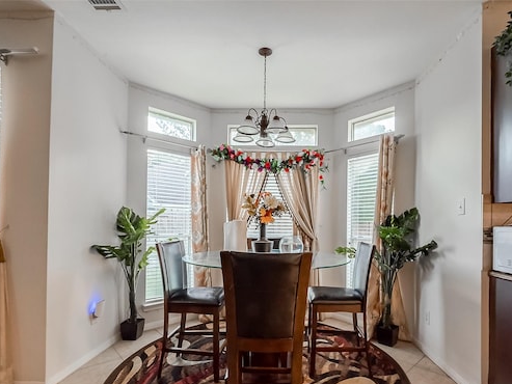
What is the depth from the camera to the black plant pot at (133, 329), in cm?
291.4
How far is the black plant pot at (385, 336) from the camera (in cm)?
286.3
